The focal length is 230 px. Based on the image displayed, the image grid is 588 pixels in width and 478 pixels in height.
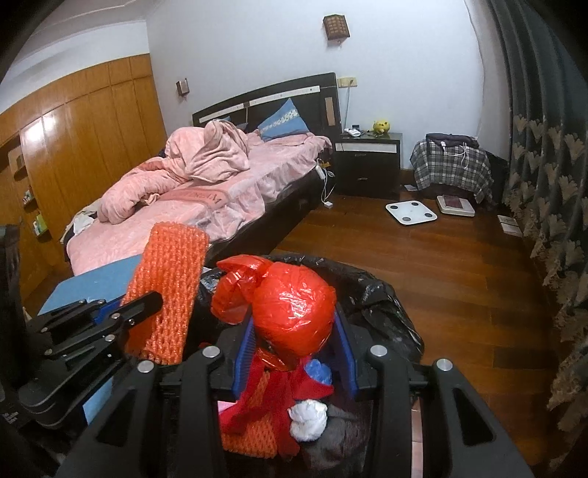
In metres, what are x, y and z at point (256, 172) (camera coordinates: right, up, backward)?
(-0.195, 0.407, -1.115)

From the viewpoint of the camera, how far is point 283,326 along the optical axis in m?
0.097

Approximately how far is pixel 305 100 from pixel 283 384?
204.7cm

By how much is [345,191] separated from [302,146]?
48.5 centimetres

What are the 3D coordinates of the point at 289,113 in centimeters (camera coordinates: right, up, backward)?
(-3.8, 117.4, -166.2)

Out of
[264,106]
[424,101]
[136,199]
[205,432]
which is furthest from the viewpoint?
[264,106]

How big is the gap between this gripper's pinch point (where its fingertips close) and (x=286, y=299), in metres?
0.029

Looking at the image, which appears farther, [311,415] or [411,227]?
[411,227]

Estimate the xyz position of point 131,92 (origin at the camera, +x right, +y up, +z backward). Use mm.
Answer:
(-2425, 2373, -2044)

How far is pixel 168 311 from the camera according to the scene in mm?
160

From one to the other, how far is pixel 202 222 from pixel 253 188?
33.8 centimetres

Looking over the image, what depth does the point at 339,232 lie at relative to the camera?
51.82 inches

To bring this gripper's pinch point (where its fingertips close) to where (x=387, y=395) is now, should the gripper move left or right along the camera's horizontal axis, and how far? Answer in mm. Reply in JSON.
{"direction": "right", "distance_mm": 26}

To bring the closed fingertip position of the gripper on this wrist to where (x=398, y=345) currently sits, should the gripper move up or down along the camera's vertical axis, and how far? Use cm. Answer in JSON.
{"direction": "down", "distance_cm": 4.4}

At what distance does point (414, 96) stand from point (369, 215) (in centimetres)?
107.3

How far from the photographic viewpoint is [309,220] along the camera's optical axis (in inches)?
58.49

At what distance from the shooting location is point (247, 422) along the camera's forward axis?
21.7 cm

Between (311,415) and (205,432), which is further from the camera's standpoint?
(311,415)

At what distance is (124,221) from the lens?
35.65 inches

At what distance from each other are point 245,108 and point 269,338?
2.485 meters

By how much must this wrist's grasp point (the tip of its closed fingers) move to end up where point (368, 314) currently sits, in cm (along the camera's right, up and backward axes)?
(7.4, -2.7, -8.6)

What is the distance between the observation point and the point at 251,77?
1.781 meters

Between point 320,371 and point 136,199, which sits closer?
point 320,371

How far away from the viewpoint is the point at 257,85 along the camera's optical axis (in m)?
1.815

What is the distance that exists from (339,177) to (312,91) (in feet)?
2.749

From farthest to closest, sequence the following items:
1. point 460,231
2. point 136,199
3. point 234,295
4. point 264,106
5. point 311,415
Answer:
point 264,106 > point 460,231 > point 136,199 > point 311,415 > point 234,295

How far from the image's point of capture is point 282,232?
1.321 metres
